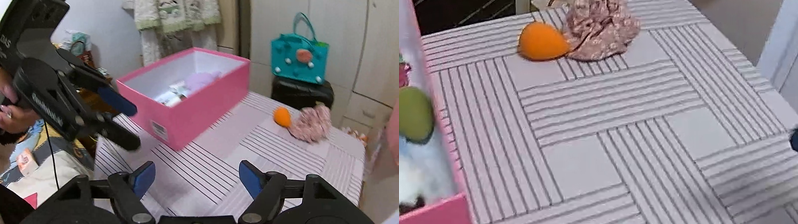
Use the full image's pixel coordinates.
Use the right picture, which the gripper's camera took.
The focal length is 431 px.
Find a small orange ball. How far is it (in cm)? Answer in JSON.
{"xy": [542, 41], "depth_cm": 43.0}
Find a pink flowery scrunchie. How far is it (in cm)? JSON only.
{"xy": [602, 25], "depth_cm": 45.8}
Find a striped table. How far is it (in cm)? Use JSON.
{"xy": [653, 173], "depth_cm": 37.8}
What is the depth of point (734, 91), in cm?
46.6
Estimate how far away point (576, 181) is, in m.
0.360
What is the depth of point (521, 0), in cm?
126.5
